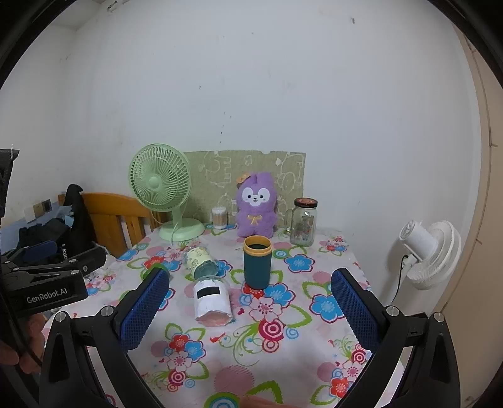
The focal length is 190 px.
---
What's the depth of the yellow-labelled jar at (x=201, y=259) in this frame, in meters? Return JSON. {"answer_m": 0.414}
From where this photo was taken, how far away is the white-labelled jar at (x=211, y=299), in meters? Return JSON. {"answer_m": 0.299}
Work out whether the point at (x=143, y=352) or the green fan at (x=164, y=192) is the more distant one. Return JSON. {"answer": "green fan at (x=164, y=192)"}
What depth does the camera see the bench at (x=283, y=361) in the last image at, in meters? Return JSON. {"answer_m": 0.236}
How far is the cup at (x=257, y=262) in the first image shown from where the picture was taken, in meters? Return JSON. {"answer_m": 0.381}
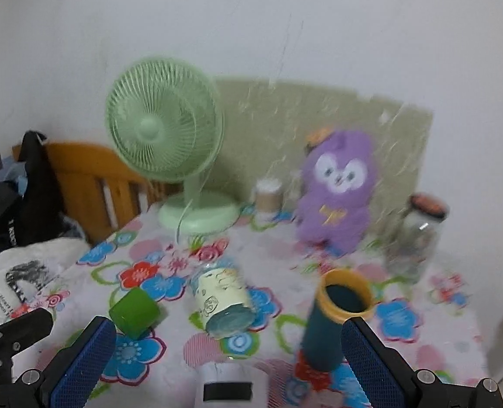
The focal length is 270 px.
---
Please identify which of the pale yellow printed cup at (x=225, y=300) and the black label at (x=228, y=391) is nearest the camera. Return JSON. {"answer": "black label"}
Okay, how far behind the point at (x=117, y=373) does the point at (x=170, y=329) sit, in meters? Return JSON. {"answer_m": 0.071}
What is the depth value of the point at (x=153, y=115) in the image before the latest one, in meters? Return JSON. {"answer_m": 0.655}
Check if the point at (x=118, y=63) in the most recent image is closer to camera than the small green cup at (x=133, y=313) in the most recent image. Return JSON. {"answer": false}
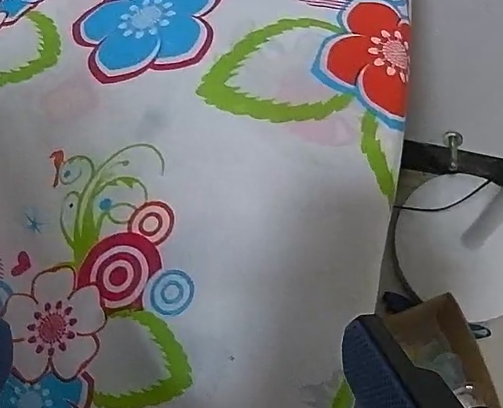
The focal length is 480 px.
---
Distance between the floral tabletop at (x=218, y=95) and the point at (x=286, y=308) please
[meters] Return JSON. {"answer_m": 0.095}
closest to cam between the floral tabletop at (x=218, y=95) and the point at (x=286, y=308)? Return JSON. {"answer": "point at (x=286, y=308)"}
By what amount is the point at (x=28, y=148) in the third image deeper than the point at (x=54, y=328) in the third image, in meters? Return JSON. {"answer_m": 0.040}
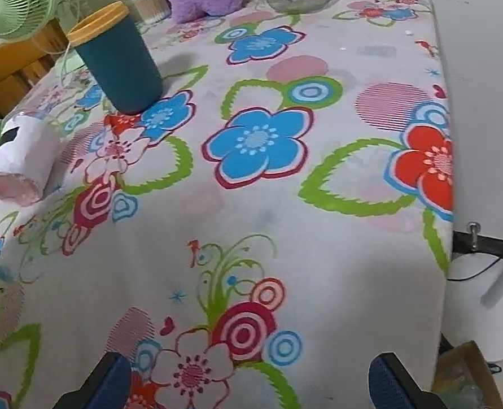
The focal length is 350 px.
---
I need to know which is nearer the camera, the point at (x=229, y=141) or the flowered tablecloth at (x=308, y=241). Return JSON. {"answer": "flowered tablecloth at (x=308, y=241)"}
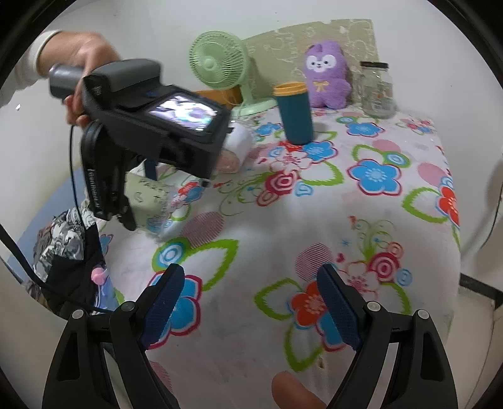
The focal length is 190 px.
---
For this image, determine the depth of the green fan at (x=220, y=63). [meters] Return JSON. {"answer_m": 0.439}
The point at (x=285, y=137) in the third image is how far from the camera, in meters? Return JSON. {"answer_m": 0.188}
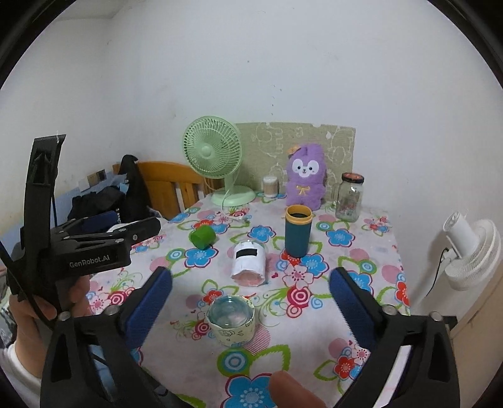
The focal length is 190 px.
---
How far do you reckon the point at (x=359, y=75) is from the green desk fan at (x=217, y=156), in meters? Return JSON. {"answer_m": 0.570}
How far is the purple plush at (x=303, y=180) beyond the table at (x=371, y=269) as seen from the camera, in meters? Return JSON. {"answer_m": 0.243}
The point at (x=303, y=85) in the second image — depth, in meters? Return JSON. {"answer_m": 0.488}
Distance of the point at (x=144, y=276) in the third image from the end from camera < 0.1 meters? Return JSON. {"answer": false}
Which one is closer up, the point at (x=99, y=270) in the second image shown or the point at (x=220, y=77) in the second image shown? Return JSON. {"answer": "point at (x=99, y=270) in the second image shown"}
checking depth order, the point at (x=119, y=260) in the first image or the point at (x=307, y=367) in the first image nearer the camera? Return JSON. {"answer": "point at (x=307, y=367) in the first image"}
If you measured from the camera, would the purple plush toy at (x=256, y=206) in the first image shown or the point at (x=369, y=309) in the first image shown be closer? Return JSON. {"answer": "point at (x=369, y=309) in the first image shown"}
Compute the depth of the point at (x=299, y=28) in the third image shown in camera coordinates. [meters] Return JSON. {"answer_m": 0.217}
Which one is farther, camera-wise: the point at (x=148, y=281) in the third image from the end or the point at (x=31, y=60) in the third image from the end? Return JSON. {"answer": "point at (x=31, y=60) in the third image from the end"}
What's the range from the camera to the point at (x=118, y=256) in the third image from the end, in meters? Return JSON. {"answer_m": 0.209}
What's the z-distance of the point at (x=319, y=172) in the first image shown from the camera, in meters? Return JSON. {"answer_m": 0.655}
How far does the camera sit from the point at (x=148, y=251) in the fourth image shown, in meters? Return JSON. {"answer_m": 0.204}
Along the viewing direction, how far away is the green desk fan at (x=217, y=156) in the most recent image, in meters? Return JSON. {"answer_m": 0.583}
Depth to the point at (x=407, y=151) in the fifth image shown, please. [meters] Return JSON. {"answer_m": 0.231}
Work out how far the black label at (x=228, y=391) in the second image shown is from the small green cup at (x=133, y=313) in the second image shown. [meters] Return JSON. {"answer_m": 0.153}
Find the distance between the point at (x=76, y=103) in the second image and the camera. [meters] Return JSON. {"answer_m": 0.695}
